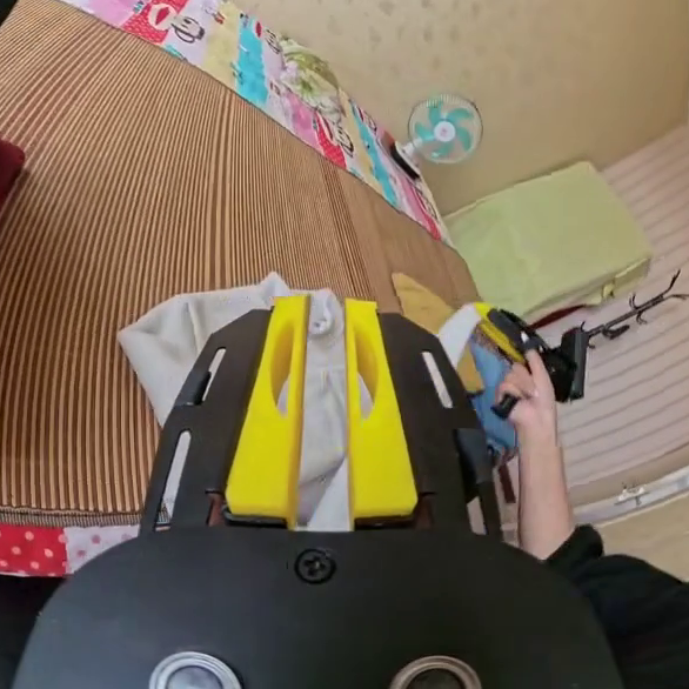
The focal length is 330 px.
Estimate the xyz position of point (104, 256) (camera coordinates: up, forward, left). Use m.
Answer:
(0.108, 0.357, 0.317)

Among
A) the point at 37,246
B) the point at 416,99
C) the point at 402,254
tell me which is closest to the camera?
the point at 37,246

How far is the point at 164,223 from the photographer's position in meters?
0.451

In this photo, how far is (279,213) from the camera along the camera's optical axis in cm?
71.1

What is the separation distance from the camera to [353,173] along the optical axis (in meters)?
1.172

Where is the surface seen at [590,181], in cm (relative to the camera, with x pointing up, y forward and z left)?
(134.8, 222.4, -219.2)

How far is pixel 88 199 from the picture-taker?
0.356 metres

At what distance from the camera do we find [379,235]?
3.603ft

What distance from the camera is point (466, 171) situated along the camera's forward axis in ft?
7.679

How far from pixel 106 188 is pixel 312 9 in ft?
5.340

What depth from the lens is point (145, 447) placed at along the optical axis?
32.3 cm

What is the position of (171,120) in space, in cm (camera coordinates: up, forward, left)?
(45.5, 52.7, 35.9)

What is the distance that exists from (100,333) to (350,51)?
1.925 m

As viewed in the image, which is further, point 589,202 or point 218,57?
point 589,202

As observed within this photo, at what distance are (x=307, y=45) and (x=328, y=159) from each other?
0.952 metres

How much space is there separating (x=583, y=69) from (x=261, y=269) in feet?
9.069

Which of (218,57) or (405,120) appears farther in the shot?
(405,120)

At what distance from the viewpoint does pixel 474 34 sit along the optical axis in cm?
131.7

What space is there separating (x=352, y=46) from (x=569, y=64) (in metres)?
1.590

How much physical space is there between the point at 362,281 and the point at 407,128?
1.675m

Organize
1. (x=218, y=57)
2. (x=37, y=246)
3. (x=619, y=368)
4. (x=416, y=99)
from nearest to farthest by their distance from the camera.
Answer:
(x=37, y=246)
(x=218, y=57)
(x=416, y=99)
(x=619, y=368)

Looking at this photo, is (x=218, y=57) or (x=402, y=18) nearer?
(x=218, y=57)

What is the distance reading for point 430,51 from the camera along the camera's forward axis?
1413 millimetres
